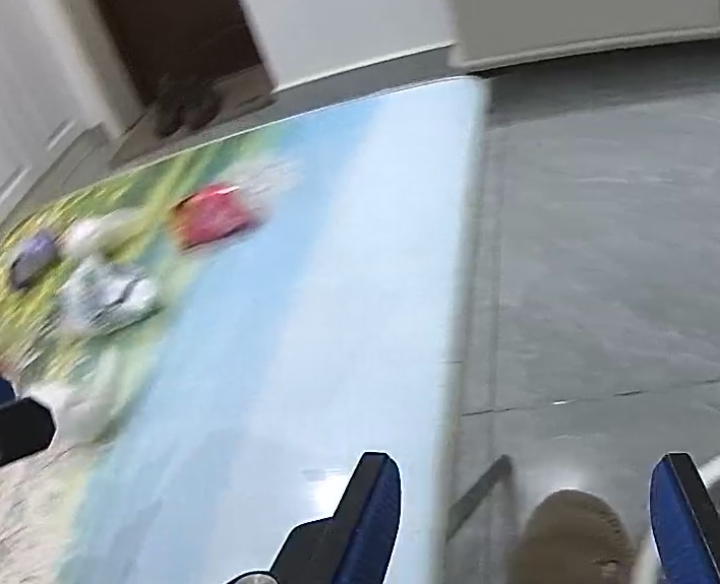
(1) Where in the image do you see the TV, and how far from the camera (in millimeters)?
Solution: I'd need a view that shows the TV, and this one doesn't.
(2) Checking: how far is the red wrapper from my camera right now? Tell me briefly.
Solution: 421 mm from the camera.
